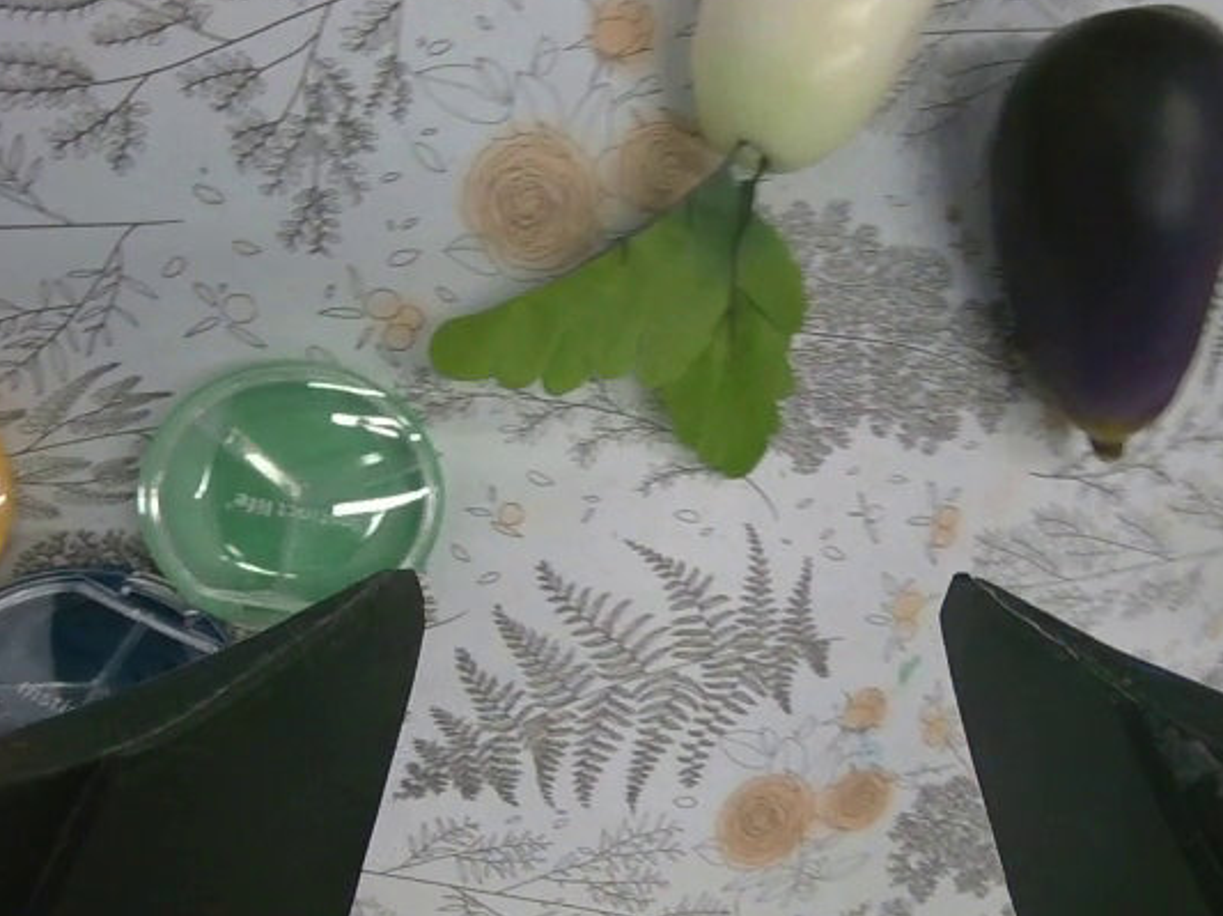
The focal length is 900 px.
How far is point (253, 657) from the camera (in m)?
0.10
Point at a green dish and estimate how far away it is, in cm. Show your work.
Pixel: (287, 480)
Endpoints: (144, 538), (423, 432)
Span in pixels = √((423 - 144)² + (538 - 432)²) = 298 px
Real span ≈ 7.5 cm
Depth = focal length · real span / span in pixels = 900 · 7.5 / 298 = 22.7 cm
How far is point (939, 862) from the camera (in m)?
0.38
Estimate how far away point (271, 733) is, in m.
0.10
